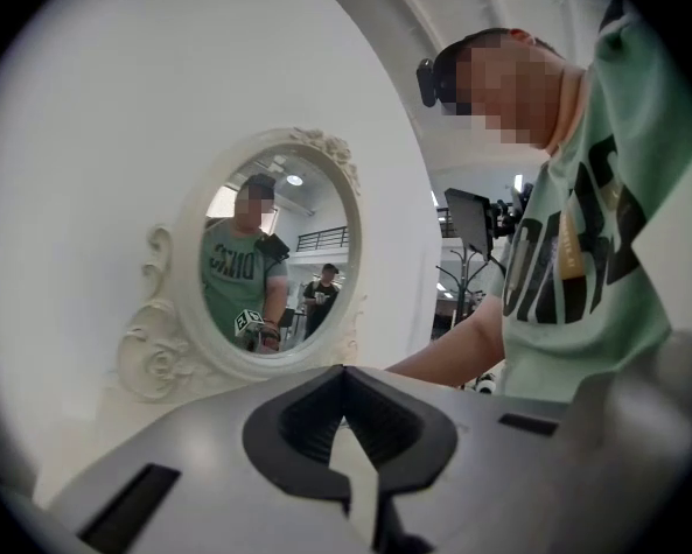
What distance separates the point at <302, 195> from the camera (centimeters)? approx. 47.4 centimeters
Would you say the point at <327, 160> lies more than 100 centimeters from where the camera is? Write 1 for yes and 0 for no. 0
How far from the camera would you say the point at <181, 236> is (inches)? approx. 9.0 inches
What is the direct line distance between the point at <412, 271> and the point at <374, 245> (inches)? approx. 19.8 inches
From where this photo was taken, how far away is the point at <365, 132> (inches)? approx. 24.6 inches
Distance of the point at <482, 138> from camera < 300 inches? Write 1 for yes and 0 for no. 1
